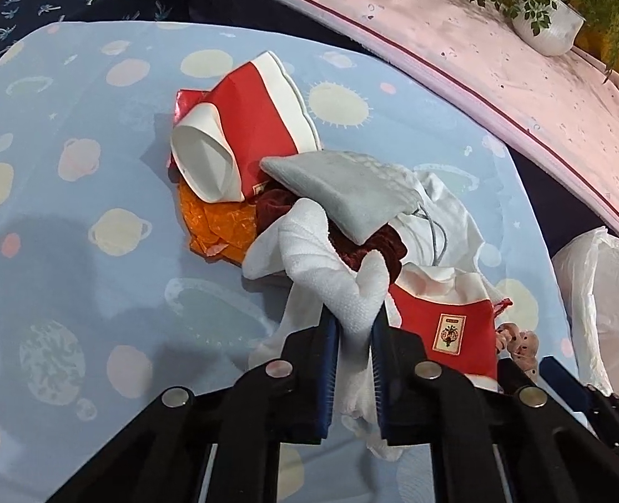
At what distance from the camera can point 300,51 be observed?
33.3cm

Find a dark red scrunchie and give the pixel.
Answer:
[381, 242]

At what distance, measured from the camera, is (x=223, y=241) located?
0.199m

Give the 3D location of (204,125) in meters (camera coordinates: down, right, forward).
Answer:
(-0.063, -0.055, 0.162)

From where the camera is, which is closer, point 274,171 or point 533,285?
point 274,171

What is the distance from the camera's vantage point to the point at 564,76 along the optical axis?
19.85 inches

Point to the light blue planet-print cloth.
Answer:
[48, 199]

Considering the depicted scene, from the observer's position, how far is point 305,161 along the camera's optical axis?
0.190 meters

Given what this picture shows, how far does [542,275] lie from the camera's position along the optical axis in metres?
0.266

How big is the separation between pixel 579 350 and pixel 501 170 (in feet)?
0.686

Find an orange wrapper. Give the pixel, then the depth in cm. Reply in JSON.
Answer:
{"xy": [218, 232], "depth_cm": 19.8}

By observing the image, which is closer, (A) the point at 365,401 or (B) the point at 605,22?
(A) the point at 365,401

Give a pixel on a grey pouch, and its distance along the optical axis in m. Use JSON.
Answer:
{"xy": [347, 193], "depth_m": 0.173}

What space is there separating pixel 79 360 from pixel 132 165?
14.1cm

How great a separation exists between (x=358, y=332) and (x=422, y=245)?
0.457 feet

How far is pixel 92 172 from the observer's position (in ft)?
0.699

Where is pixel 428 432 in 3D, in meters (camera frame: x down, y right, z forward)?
(0.041, 0.025, 0.065)

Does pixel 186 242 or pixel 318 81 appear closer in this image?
pixel 186 242

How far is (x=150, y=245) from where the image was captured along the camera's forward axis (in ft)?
0.665

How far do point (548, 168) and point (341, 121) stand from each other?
27.1 cm

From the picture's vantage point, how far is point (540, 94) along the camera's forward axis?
39.4cm
